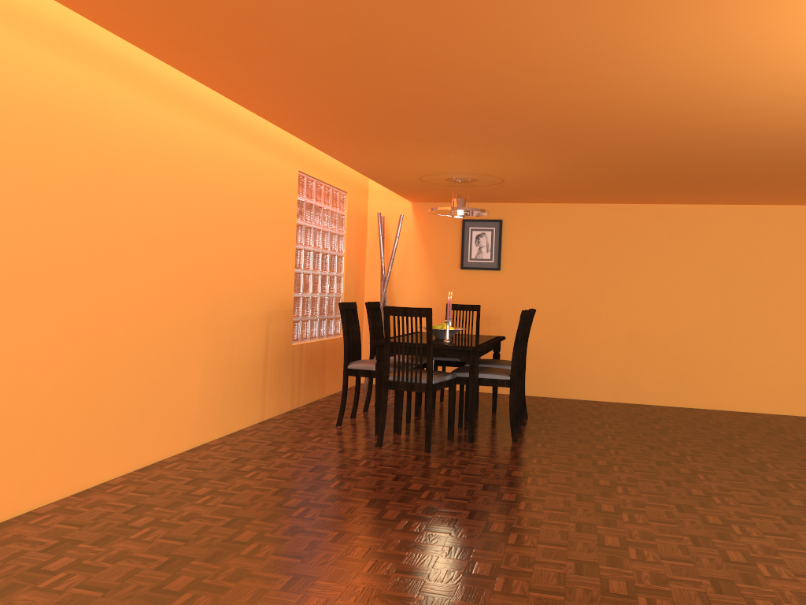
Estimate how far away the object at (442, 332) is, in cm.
474.5
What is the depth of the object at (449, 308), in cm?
501.5
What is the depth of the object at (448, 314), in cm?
446.9
